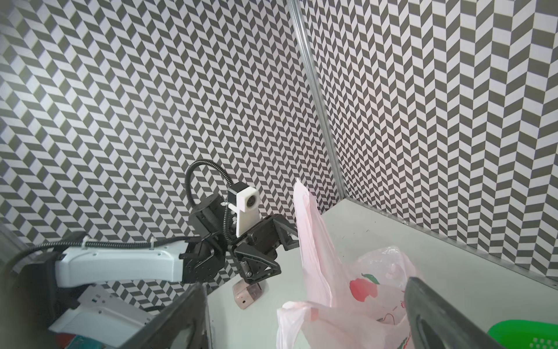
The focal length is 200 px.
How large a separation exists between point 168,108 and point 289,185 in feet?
1.676

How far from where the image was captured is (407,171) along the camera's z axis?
2.062 feet

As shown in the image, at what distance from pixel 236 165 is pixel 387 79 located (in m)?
0.564

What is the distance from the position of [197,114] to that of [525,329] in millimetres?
876

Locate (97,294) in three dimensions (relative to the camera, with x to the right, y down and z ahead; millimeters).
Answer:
(-386, 201, 374)

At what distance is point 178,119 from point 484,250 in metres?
0.963

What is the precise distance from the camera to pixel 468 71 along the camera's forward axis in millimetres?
397

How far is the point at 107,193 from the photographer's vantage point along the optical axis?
57.8 cm

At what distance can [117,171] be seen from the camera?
22.80 inches

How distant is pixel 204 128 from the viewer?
0.666 m

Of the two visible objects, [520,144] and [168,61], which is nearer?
[520,144]

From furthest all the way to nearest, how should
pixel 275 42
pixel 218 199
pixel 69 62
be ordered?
pixel 275 42
pixel 69 62
pixel 218 199

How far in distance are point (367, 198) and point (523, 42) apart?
605mm

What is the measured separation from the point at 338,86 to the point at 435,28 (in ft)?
1.098

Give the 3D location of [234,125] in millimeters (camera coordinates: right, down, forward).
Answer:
(-229, -194, 709)

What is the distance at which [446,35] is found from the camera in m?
0.402

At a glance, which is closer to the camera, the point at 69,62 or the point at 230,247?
the point at 230,247

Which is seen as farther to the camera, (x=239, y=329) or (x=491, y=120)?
(x=239, y=329)

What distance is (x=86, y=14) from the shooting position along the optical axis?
0.481 m

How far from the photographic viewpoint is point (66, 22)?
473mm

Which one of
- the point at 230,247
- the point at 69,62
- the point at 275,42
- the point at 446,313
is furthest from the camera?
the point at 275,42

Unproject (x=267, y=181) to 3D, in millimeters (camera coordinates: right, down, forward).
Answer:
(-124, -2, 820)

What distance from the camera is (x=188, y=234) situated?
2.334 ft
